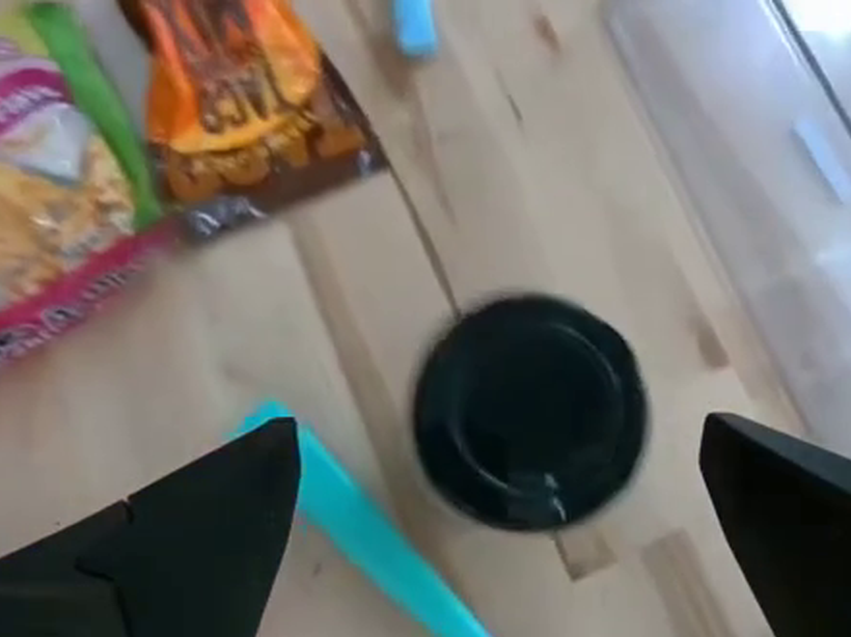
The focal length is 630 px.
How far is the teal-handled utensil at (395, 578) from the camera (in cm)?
19.4
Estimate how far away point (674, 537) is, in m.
0.213
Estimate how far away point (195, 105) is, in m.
0.228
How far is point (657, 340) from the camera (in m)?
0.230
